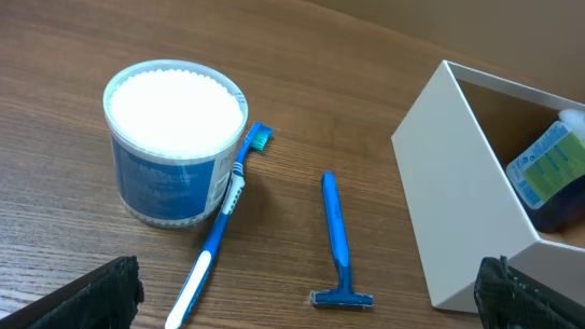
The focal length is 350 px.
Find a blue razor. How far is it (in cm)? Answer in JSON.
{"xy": [342, 297], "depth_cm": 23.3}
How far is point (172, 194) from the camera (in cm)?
20.6
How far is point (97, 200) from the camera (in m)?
0.232
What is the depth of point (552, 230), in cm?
36.4
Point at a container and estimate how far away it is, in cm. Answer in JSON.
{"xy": [171, 183], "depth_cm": 19.8}
